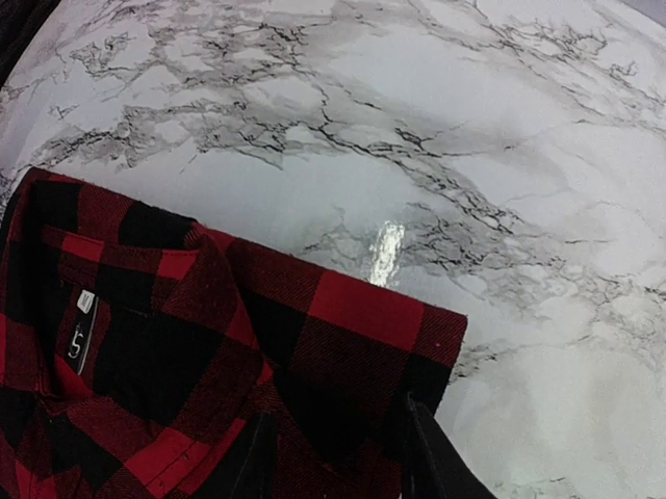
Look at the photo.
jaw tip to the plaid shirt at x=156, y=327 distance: 62 millimeters
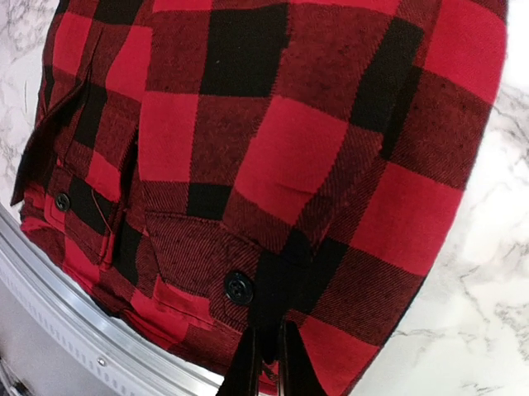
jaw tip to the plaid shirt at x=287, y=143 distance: 69 millimeters
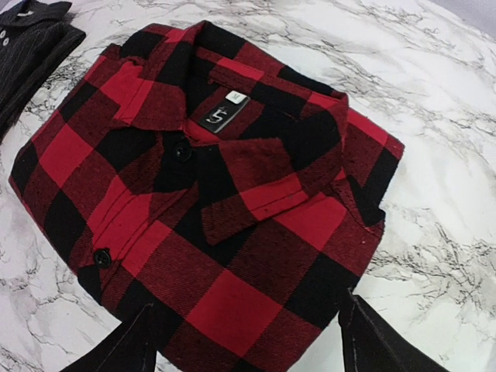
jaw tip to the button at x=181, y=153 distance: 106 millimeters
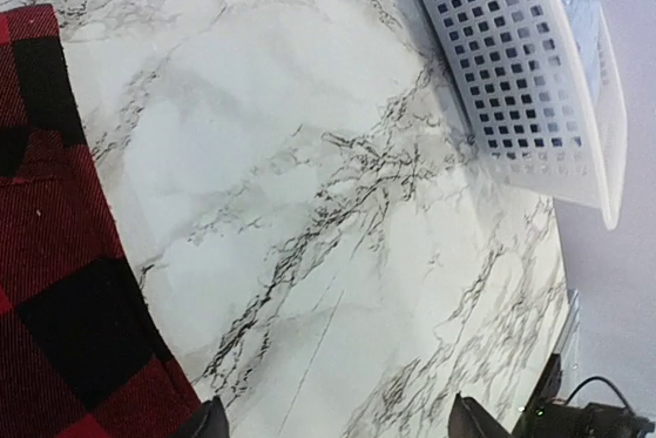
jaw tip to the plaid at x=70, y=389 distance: 77 millimeters
